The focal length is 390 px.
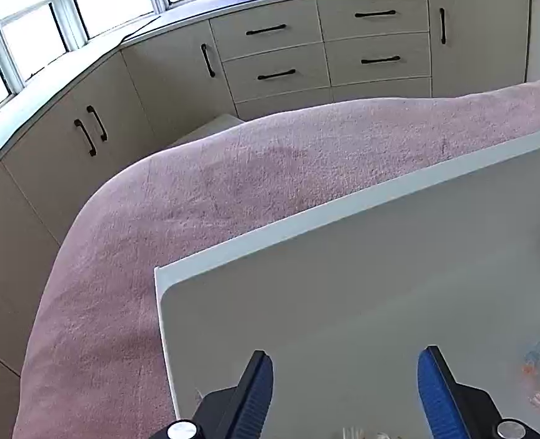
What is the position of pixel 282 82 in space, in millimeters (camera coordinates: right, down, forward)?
(29, -479, 1292)

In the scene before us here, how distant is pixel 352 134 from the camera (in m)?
0.37

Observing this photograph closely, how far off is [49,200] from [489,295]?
0.99 metres

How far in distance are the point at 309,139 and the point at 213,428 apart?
1.085 ft

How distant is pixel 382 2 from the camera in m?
1.05

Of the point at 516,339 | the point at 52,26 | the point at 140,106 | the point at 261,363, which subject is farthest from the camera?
the point at 52,26

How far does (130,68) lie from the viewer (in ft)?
4.23

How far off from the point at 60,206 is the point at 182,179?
0.72 m

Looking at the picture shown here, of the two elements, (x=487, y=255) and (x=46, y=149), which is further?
(x=46, y=149)

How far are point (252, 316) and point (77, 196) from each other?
97.1cm

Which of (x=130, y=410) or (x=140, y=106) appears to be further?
(x=140, y=106)

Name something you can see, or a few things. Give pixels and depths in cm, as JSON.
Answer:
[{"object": "white bin", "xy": [463, 231], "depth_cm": 21.2}]

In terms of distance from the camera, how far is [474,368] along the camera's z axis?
0.662ft

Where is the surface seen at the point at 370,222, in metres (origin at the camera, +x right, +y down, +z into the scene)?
(0.050, 0.001, 0.188)

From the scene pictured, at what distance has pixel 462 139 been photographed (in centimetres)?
32.6

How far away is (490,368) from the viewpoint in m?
0.20

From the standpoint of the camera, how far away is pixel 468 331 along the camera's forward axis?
220 millimetres

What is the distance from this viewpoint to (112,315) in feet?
1.00
